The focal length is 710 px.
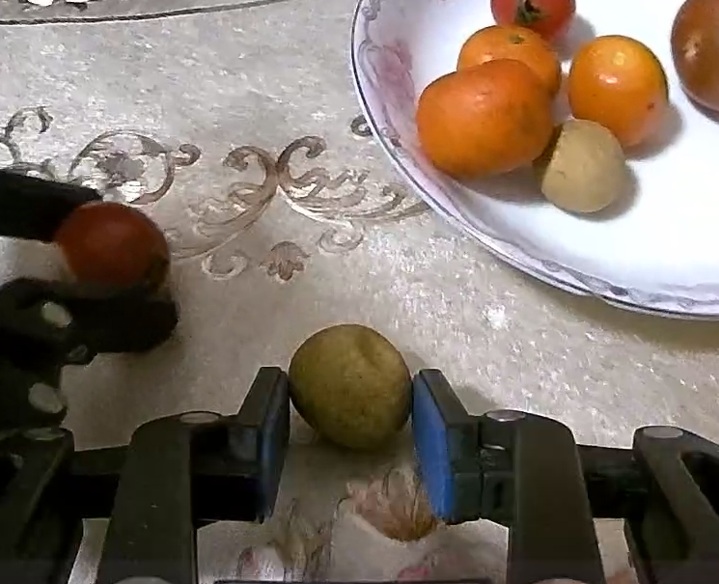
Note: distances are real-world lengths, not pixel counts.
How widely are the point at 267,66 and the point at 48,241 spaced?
9.9 centimetres

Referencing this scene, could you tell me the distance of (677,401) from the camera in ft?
0.559

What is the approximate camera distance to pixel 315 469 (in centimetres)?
17.0

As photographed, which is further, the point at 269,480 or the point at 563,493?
the point at 269,480

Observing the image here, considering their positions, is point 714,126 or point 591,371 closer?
point 591,371

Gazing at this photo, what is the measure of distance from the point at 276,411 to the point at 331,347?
0.024 meters

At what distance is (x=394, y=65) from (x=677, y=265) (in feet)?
0.327

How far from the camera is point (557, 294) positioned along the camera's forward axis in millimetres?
188

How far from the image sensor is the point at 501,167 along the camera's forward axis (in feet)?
0.572

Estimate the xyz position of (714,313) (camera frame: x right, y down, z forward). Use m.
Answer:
(0.078, 0.006, 0.145)

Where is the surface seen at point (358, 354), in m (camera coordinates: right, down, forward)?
(0.000, 0.012, 0.139)

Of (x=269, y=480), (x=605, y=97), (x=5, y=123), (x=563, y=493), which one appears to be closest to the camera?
(x=563, y=493)

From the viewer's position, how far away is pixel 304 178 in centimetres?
21.3

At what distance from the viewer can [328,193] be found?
0.689 ft

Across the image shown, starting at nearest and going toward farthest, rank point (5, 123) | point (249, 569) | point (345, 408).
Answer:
point (345, 408), point (249, 569), point (5, 123)

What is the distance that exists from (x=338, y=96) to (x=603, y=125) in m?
0.088

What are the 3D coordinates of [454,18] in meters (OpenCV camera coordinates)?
(0.032, -0.091, 0.225)

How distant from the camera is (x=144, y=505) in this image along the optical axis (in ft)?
0.244

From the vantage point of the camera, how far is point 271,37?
0.244 metres

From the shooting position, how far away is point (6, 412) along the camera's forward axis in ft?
0.393

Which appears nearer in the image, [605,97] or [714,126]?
[605,97]

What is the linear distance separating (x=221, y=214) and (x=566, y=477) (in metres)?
0.149

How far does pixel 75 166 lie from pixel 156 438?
0.516 ft
